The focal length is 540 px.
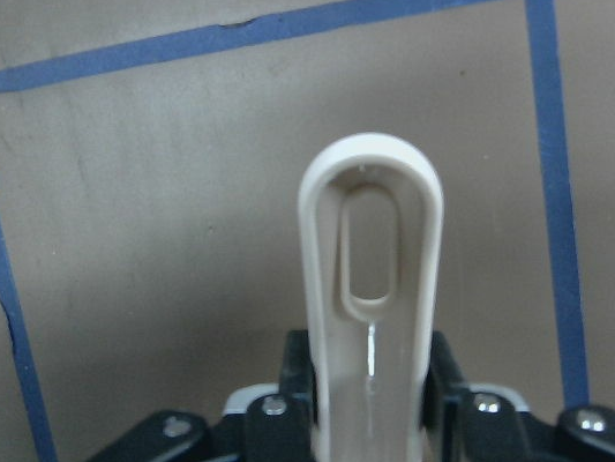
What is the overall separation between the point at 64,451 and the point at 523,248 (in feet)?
0.74

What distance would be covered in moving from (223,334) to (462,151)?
4.91 inches

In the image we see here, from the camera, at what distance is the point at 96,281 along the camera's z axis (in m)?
0.24

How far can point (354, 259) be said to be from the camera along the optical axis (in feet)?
0.71

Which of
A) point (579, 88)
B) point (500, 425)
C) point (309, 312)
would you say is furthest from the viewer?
point (579, 88)

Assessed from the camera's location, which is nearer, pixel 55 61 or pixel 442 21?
pixel 442 21

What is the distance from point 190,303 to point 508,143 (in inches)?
5.71

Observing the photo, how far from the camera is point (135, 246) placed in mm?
235

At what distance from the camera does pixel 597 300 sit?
203 millimetres

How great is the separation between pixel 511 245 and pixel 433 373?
0.09 m

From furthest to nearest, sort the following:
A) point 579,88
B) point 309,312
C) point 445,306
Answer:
point 445,306, point 579,88, point 309,312

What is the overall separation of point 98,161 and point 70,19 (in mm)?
58

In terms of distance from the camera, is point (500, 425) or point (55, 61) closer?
point (500, 425)

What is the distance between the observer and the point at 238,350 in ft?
0.77

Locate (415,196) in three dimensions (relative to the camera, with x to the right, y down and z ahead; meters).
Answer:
(0.029, -0.009, 0.145)

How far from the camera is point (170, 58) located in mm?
219

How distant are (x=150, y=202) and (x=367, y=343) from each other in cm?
12.0

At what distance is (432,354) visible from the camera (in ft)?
0.45

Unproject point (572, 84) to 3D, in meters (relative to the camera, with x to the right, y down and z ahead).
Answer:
(0.097, -0.053, 0.192)

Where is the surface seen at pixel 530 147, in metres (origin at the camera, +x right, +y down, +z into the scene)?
(0.083, -0.031, 0.198)

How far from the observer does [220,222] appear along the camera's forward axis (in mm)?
226

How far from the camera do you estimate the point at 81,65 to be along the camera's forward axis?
0.23 metres

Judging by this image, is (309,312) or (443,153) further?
(443,153)
